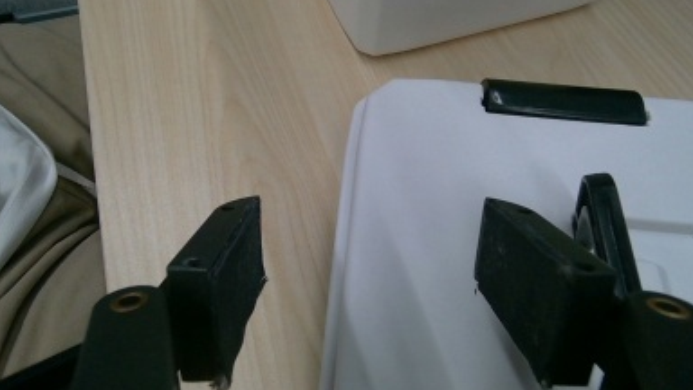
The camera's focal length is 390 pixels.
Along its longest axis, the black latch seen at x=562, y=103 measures 6.7 cm.
